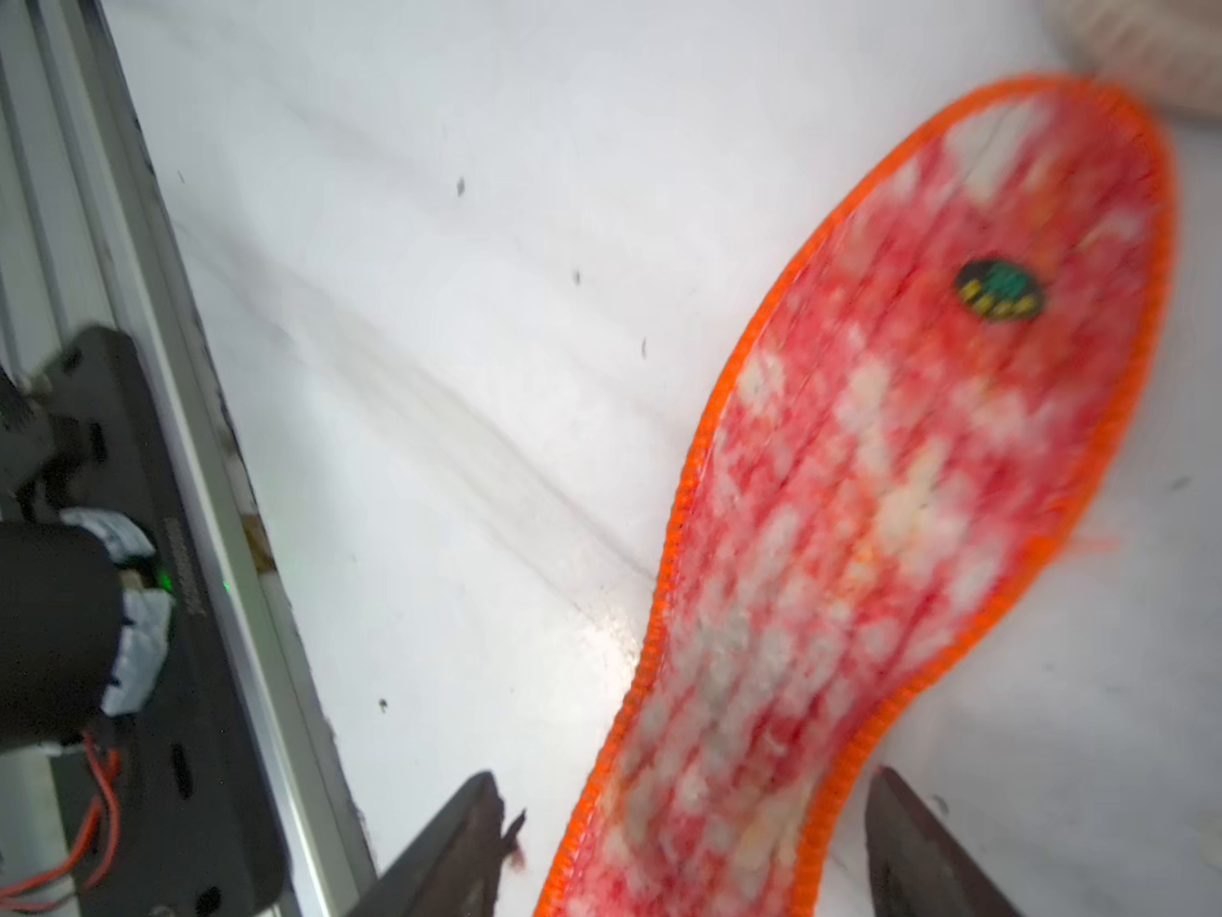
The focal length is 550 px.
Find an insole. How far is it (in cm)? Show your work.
Location: (927, 393)
Edge pixels: (688, 460), (985, 630)
Span in the image = sqrt((985 - 688)**2 + (630 - 460)**2) = 342 px
Physical span ~ 7.0 cm
Distance from the camera = focal length * physical span / span in the image = 550 * 7.0 / 342 = 11.3 cm
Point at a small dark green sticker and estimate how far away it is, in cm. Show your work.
Location: (998, 288)
Edge pixels: (999, 258), (999, 320)
Span in the image = 320 - 258 = 62 px
Physical span ~ 1.2 cm
Distance from the camera = focal length * physical span / span in the image = 550 * 1.2 / 62 = 10.6 cm
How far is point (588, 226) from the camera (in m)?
0.150
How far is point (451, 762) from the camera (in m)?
0.143
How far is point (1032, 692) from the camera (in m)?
0.110
